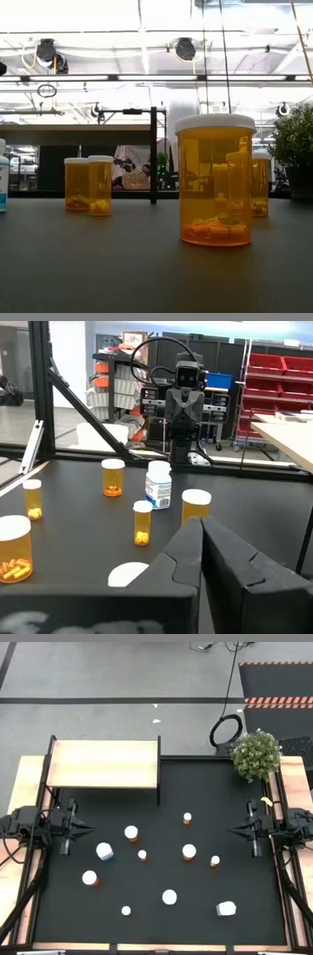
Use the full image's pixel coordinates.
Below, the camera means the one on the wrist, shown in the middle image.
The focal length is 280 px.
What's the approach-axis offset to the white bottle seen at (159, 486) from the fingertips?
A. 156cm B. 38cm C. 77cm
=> B
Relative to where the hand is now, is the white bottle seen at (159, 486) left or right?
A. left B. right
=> A
